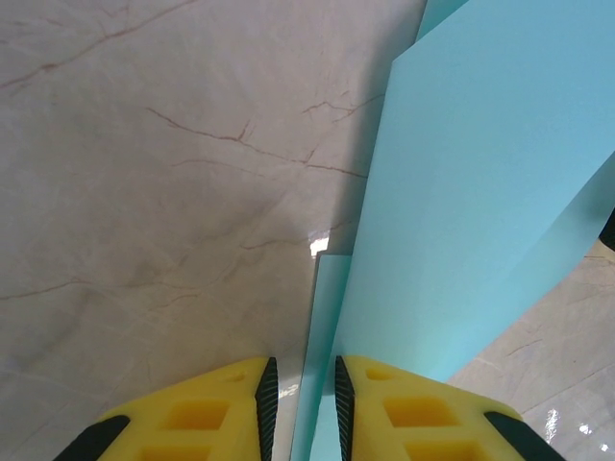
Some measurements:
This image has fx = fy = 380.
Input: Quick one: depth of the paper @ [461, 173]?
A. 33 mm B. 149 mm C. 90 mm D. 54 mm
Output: C
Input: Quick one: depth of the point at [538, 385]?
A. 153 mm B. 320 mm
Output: A
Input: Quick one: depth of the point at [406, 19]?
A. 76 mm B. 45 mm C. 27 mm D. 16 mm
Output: A
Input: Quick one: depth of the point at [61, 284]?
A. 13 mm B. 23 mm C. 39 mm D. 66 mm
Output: D
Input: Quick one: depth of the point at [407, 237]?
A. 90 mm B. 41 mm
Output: A
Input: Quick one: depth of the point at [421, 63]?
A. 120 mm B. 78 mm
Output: B
